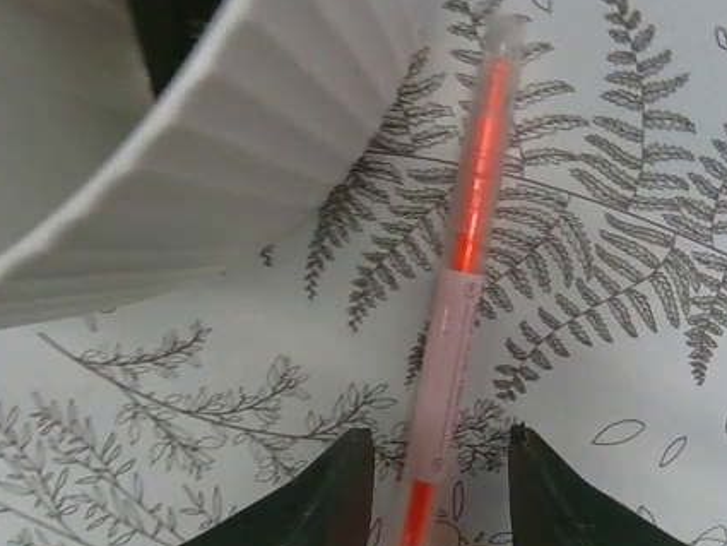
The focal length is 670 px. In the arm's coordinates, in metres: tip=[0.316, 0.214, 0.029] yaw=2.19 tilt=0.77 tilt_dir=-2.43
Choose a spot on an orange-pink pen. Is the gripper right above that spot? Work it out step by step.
Orange-pink pen: pixel (454, 317)
Where the gripper would land: (439, 443)
Gap right in the image ≈ 0.003 m
Gap up in the image ≈ 0.028 m
Image right, in the arm's axes = (cos(yaw), sin(yaw)) = (cos(2.19), sin(2.19)) = (-0.580, 0.814)
Image up, in the arm's axes = (-sin(yaw), cos(yaw)) = (-0.814, -0.580)
Move = gap right × image right + gap up × image up = 0.003 × (-0.580, 0.814) + 0.028 × (-0.814, -0.580) = (-0.025, -0.014) m
New position = tip + move = (0.316, 0.214) + (-0.025, -0.014) = (0.291, 0.200) m
Distance to move = √((-0.025)² + (-0.014)²) = 0.029 m
Lined up (within 0.02 m)? 0.029 ≥ 0.02, so no
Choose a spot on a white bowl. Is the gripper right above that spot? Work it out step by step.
White bowl: pixel (154, 129)
Where the gripper would land: (439, 443)
Gap right in the image ≈ -0.016 m
Gap up in the image ≈ 0.048 m
Image right, in the arm's axes = (cos(yaw), sin(yaw)) = (cos(2.19), sin(2.19)) = (-0.580, 0.814)
Image up, in the arm's axes = (-sin(yaw), cos(yaw)) = (-0.814, -0.580)
Move = gap right × image right + gap up × image up = -0.016 × (-0.580, 0.814) + 0.048 × (-0.814, -0.580) = (-0.030, -0.041) m
New position = tip + move = (0.316, 0.214) + (-0.030, -0.041) = (0.286, 0.173) m
Distance to move = √((-0.030)² + (-0.041)²) = 0.051 m
Lined up (within 0.02 m)? 0.051 ≥ 0.02, so no
